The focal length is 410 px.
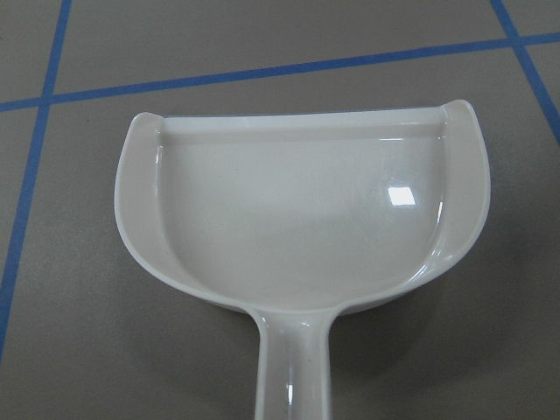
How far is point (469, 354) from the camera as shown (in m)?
0.23

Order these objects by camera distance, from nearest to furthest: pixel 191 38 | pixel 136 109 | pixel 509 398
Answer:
pixel 509 398 → pixel 136 109 → pixel 191 38

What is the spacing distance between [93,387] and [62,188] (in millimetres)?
146

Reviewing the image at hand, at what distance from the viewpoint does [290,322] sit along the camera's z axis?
19.7 cm

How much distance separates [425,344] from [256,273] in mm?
107

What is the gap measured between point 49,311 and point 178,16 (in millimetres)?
276

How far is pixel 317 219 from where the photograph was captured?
26.7cm

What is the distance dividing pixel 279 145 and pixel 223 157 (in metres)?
0.04

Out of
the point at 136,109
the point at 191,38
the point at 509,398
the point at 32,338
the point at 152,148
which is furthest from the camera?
the point at 191,38

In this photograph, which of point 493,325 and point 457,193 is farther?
point 457,193

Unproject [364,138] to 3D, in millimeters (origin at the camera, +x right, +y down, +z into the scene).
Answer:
(60, -53, 290)

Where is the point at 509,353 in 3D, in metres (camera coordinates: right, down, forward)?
(0.128, 0.079, 0.227)

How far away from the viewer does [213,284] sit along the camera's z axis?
0.830 ft

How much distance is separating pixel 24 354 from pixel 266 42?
294mm

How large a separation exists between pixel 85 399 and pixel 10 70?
298 mm

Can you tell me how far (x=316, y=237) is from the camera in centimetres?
26.2

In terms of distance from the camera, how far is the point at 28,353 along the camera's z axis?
0.25 m

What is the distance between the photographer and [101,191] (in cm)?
29.8

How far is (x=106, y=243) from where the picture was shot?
10.98 inches

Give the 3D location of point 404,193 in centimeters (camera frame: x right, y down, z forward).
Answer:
(8.2, -1.2, 26.9)

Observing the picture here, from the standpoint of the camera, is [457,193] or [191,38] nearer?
[457,193]

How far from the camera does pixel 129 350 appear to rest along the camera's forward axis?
24.7cm

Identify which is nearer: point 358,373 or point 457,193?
point 358,373
